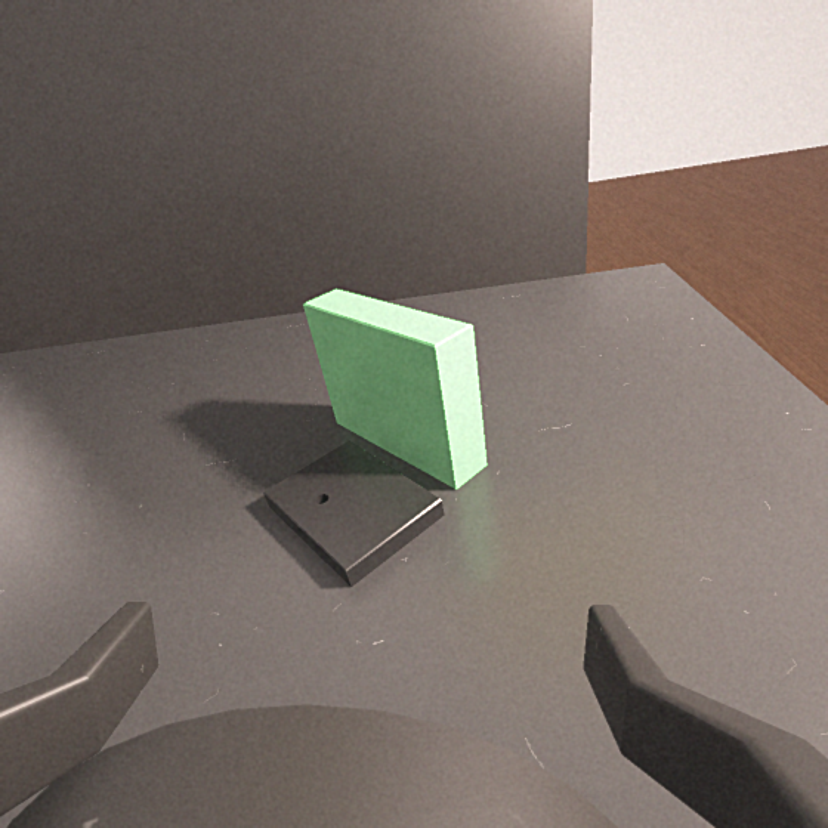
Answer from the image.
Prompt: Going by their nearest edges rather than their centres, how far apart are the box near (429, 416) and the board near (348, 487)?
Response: 1.2 cm.

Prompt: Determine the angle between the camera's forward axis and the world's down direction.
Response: 57°.

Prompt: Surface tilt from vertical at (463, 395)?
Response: 0°.

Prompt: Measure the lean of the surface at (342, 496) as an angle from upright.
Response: 90°.

